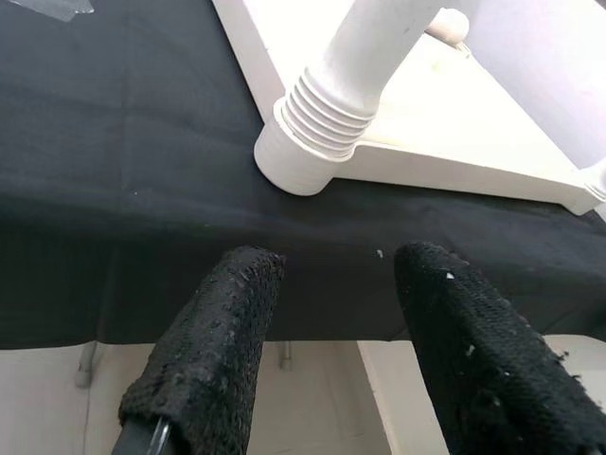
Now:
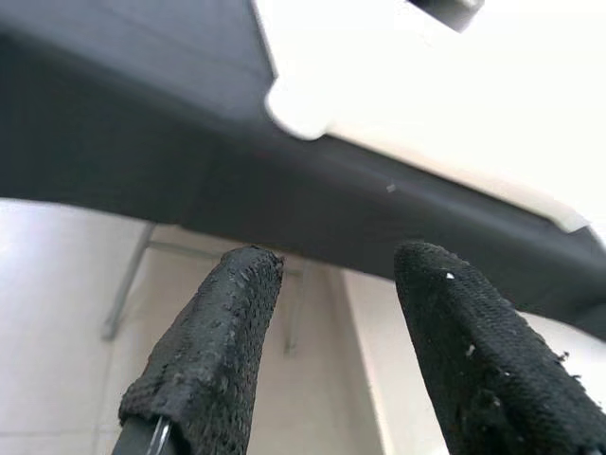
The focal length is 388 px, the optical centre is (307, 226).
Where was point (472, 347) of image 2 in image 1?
on the gripper
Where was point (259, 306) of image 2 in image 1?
on the gripper
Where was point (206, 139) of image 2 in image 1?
hidden
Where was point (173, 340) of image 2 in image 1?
on the gripper
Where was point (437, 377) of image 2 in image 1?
on the gripper
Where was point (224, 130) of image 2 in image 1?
hidden
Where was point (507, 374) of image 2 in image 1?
on the gripper
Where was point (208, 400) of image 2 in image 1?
on the gripper
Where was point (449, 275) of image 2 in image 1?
on the gripper
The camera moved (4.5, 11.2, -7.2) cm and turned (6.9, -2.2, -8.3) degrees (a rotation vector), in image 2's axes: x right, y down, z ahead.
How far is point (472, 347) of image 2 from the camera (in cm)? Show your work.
Same point in image 1: it moves with the camera, so can't triangulate
Depth by eye ~ 6.2 cm
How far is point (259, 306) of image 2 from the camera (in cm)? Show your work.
Same point in image 1: it moves with the camera, so can't triangulate
Depth by eye ~ 7.8 cm
